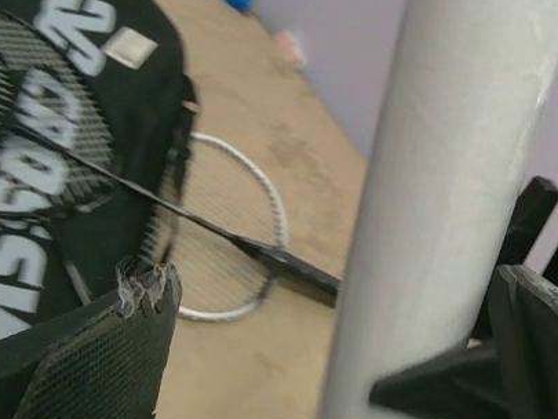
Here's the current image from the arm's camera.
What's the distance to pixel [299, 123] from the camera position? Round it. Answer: 0.84 metres
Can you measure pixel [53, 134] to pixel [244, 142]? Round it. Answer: 0.25 metres
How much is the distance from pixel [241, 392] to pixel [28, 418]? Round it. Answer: 0.46 metres
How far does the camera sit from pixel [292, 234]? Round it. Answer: 0.69 metres
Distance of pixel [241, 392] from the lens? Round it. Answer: 0.53 metres
